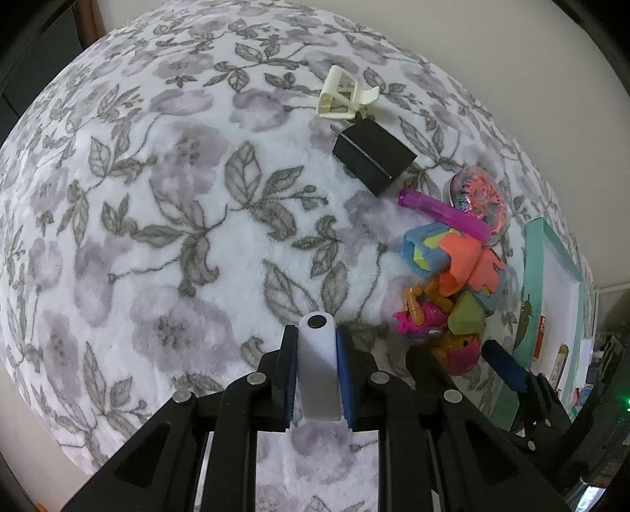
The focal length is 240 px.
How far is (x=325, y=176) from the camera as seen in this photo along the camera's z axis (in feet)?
0.558

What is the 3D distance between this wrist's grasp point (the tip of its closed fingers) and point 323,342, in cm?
1.9

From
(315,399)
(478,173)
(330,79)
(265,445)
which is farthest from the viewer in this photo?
(478,173)

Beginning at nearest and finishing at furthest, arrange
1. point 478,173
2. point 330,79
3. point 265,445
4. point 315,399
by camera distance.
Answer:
1. point 315,399
2. point 265,445
3. point 330,79
4. point 478,173

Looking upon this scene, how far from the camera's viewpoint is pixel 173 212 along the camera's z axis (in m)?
0.142

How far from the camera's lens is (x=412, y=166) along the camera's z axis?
0.624 feet

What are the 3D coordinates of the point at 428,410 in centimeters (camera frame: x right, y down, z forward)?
(3.9, 4.8, 6.6)

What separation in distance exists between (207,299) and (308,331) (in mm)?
69

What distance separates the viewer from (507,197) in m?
0.219

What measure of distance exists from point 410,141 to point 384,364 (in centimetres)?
19.9

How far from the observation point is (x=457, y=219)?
0.159 meters

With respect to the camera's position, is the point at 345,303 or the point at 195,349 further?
the point at 345,303

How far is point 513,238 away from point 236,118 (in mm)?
314

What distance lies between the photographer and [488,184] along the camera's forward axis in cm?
17.6

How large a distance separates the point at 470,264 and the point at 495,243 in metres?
0.101

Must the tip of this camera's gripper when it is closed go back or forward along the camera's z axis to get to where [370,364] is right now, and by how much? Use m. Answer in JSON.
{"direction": "back", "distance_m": 0.039}

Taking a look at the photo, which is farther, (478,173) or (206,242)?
(478,173)

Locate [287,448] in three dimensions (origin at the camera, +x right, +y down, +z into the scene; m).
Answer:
(-0.018, 0.122, 0.134)

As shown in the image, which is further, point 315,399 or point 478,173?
point 478,173

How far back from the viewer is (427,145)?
20.0 cm

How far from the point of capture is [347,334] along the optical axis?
0.110 m

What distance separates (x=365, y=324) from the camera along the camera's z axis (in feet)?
0.520

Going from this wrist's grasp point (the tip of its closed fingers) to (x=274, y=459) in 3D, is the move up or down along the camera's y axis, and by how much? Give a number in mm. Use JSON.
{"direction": "down", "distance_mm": 98}

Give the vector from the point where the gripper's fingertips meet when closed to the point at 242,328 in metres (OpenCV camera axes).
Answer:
(-0.044, 0.001, 0.012)

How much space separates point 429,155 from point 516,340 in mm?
221

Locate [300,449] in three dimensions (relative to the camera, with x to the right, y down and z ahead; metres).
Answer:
(-0.009, 0.124, 0.135)

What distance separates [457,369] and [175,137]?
0.896ft
